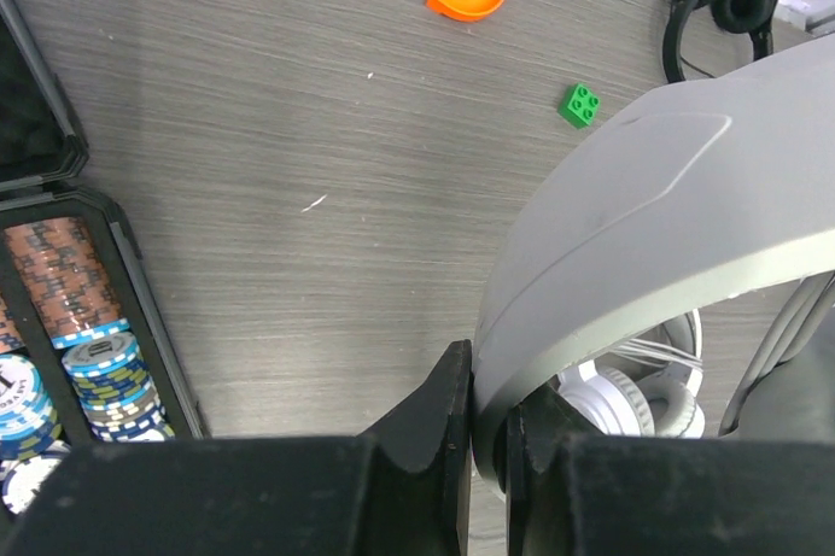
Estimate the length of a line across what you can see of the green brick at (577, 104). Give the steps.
Real size ≈ 4.0 cm
Opposite edges: (565, 92), (593, 120)
Size in pixels = √((593 - 565)² + (120 - 92)²) = 40 px
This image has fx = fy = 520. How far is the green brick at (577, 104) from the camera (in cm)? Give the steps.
Distance = focal length · real size / size in pixels = 520 · 4.0 / 40 = 52.0 cm
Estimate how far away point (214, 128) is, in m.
0.400
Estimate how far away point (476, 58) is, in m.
0.501
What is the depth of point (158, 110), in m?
0.382
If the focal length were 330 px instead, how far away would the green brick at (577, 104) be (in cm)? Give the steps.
Distance = focal length · real size / size in pixels = 330 · 4.0 / 40 = 33.0 cm
